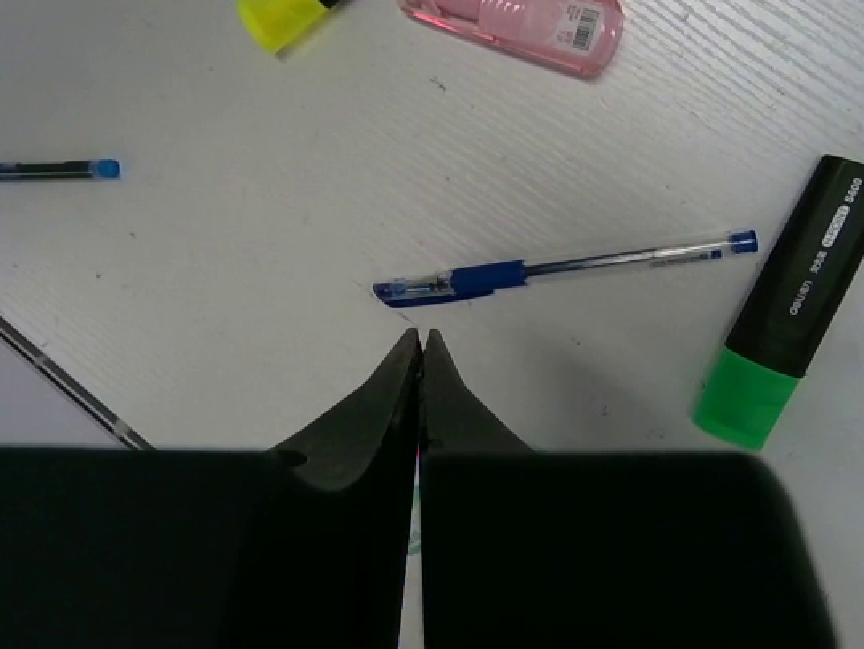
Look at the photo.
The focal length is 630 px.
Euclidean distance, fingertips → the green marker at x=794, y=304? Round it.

About 14 centimetres

